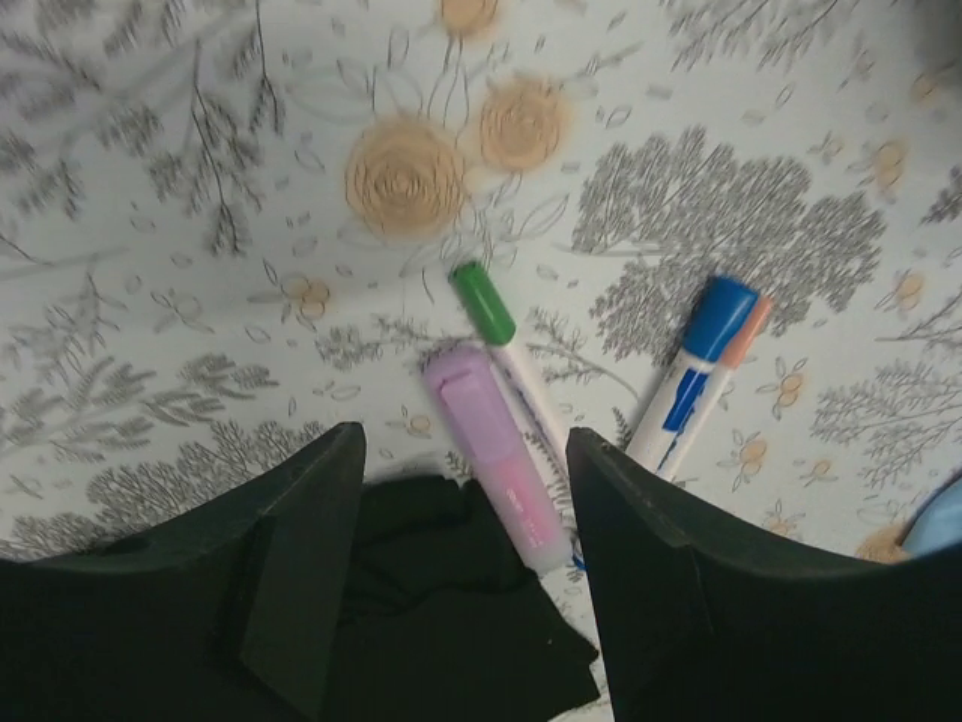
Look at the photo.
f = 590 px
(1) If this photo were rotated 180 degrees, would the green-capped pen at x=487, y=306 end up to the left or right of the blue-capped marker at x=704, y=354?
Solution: Right.
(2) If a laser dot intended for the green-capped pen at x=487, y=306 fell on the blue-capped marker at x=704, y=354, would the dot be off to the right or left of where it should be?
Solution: Right.
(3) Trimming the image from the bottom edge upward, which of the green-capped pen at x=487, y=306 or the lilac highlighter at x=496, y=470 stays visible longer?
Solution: The green-capped pen.
